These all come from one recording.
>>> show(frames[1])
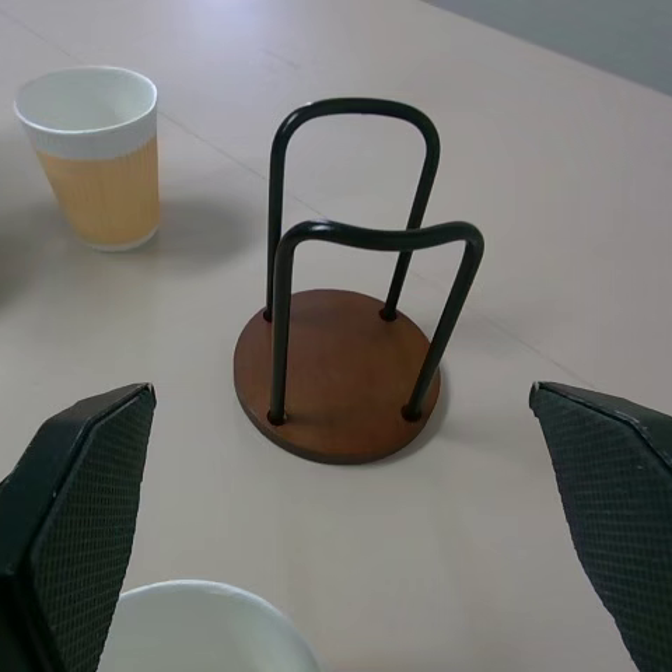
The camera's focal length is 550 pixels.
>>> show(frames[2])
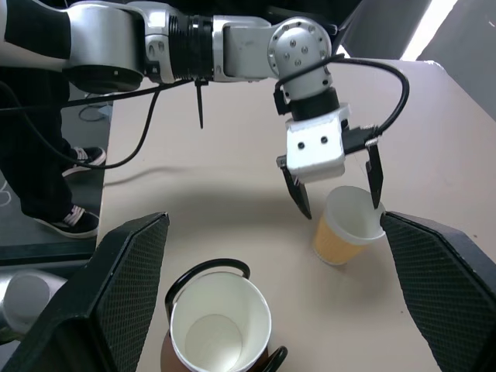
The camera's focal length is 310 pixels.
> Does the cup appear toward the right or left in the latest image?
right
